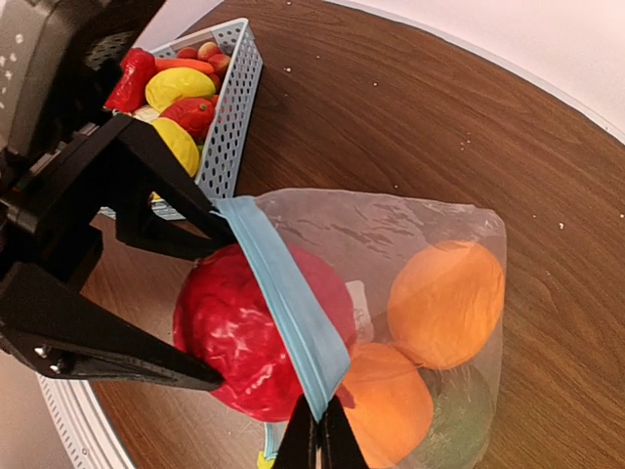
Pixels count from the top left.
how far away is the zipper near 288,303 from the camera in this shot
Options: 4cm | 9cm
9cm
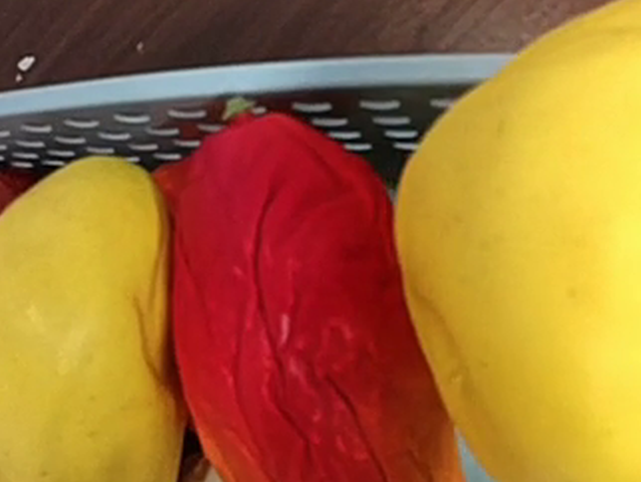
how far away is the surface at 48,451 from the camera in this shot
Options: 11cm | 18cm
11cm
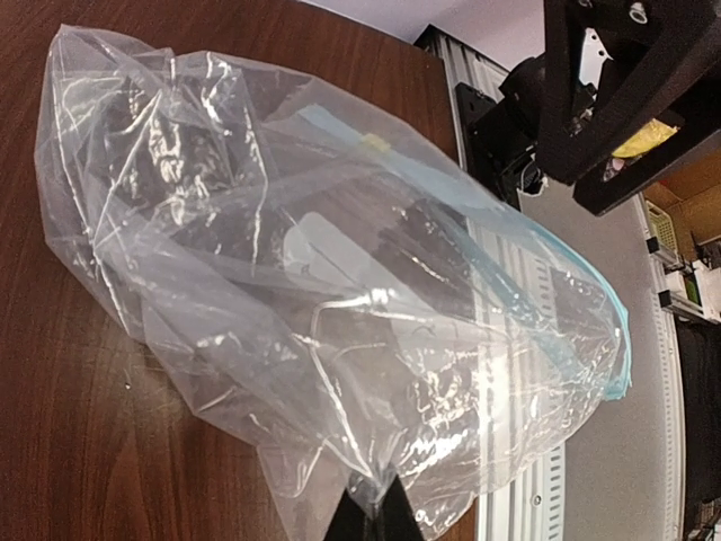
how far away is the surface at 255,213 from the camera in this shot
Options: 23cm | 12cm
23cm
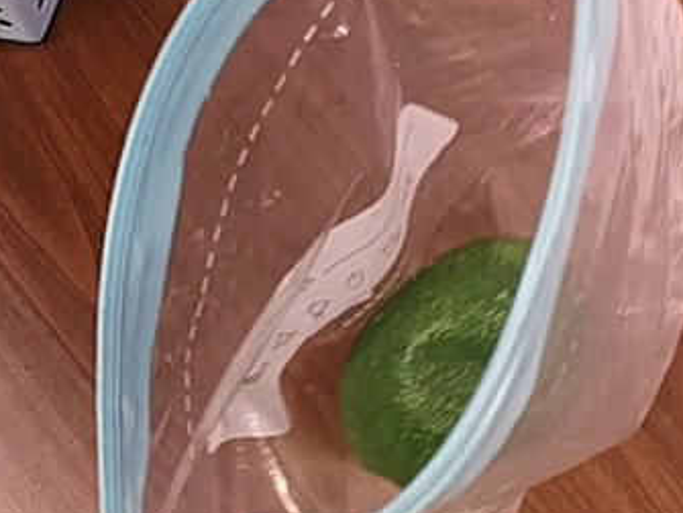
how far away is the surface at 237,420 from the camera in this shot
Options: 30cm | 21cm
30cm
